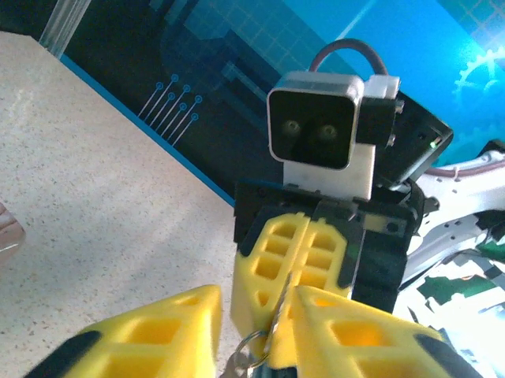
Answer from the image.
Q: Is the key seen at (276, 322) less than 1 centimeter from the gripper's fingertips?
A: no
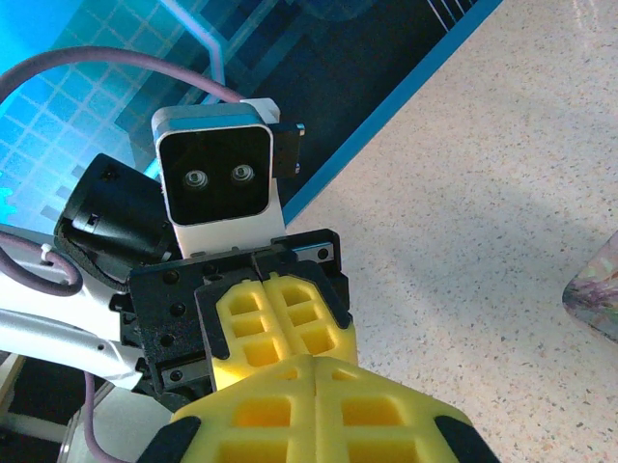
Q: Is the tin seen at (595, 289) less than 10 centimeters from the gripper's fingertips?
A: no
